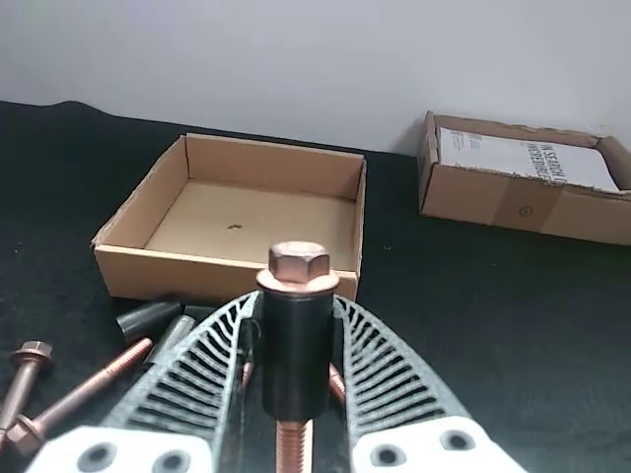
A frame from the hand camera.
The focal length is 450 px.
- Estimate the camera's range to the copper bolt near 297,267. I need it in cm. Tell me briefly.
- Estimated at 11.7 centimetres.
- Give the depth of the black sleeve near 294,345 relative to the camera. I need it in cm. Tell me briefly.
- Depth: 11.7 centimetres.
- I want to know how far the point at 134,366 is from the camera. I need it in cm. Tell me briefly.
- Around 26.7 centimetres.
- Which one is deeper in the image, the point at 352,343 or the point at 518,417? Answer in a sentence.
- The point at 518,417 lies farther out.
- Range to the point at 249,272? I need it in cm. Answer in a sentence.
- I'd say 28.4 centimetres.
- Between the point at 497,250 and the black sleeve near 294,345, what's the distance? I need it in cm. Tell me briefly.
- Somewhere around 31.2 centimetres.
- How far is the copper bolt near 297,267 from the point at 483,266? I need it in cm. Tell me briefly.
- 28.7 centimetres
